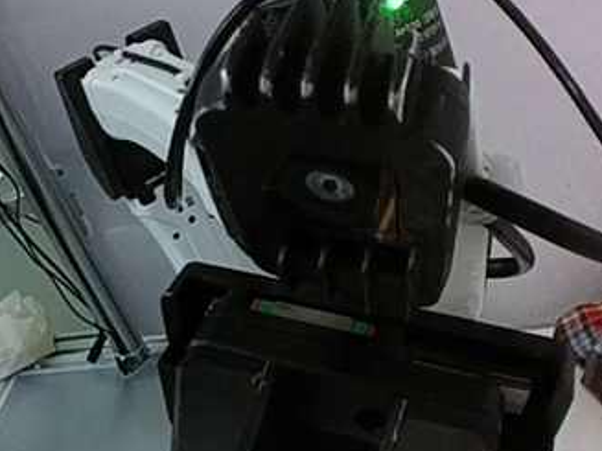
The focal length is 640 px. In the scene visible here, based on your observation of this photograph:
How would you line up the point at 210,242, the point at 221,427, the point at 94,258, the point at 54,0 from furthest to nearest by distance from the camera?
the point at 94,258 > the point at 54,0 > the point at 210,242 > the point at 221,427

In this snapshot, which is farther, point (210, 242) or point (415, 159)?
point (210, 242)

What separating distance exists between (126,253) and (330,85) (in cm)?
72.1

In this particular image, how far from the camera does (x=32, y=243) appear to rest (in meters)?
0.733

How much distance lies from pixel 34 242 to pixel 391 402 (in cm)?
70.0

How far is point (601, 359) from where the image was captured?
59.5cm

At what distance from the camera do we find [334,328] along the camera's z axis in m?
0.142

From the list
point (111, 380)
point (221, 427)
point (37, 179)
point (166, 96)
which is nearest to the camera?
point (221, 427)

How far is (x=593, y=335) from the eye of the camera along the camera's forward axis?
620mm

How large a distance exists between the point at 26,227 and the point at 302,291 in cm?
66.7

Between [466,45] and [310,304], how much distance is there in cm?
49.2

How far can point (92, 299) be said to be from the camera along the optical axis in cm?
78.3

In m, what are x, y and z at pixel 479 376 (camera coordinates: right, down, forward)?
(0.040, 0.032, 0.133)

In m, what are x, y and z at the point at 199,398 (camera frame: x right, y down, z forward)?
(-0.021, 0.036, 0.128)

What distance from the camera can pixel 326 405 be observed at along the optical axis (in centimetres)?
13.4

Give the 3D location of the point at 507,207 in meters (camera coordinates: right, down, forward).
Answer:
(0.041, -0.004, 0.121)

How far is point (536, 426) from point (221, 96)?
10.8 centimetres

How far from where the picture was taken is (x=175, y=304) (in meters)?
0.155

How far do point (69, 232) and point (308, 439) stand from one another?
64.9 cm

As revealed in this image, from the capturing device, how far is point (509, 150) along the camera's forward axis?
62.5cm

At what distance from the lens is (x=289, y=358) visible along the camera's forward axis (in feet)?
0.438

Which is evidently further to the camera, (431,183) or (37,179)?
(37,179)

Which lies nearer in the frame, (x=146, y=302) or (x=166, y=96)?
(x=166, y=96)
